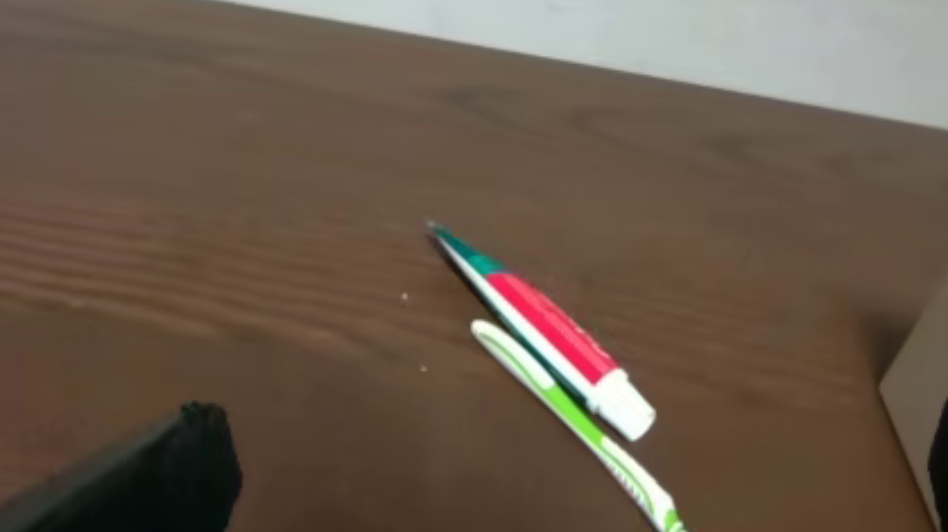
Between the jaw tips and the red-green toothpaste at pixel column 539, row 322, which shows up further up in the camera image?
the red-green toothpaste at pixel column 539, row 322

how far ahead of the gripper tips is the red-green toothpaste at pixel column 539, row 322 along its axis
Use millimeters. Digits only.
194

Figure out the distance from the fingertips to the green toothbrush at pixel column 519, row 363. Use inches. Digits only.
9.0

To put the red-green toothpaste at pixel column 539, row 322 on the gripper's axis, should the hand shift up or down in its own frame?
down

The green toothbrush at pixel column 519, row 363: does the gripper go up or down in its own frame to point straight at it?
down

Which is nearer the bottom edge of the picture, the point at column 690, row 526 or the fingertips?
the point at column 690, row 526

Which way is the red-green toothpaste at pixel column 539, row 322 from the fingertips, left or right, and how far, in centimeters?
left: 1.2

